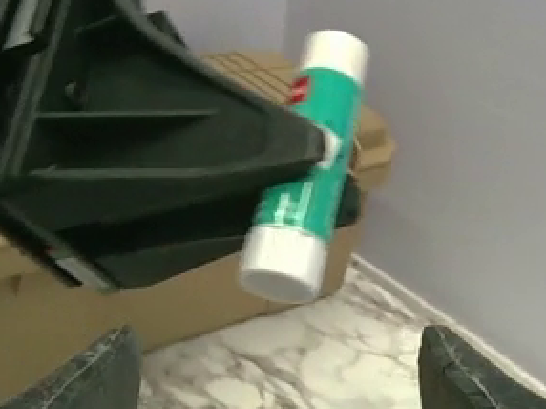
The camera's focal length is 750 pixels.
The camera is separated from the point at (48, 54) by 219 millimetres.
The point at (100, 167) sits 207 millimetres from the camera.
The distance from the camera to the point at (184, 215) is 211 millimetres.
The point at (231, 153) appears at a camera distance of 191 millimetres.
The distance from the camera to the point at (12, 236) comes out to 218 millimetres.
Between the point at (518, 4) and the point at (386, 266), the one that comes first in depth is the point at (518, 4).
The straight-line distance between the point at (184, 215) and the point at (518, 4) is 574 millimetres.
